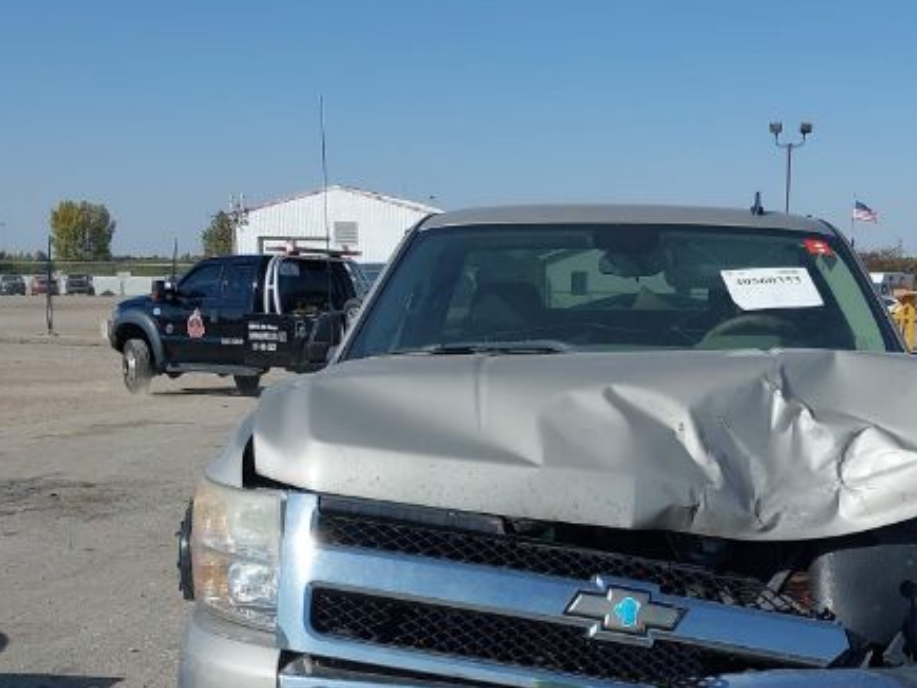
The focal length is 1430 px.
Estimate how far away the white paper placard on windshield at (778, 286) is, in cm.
489.5
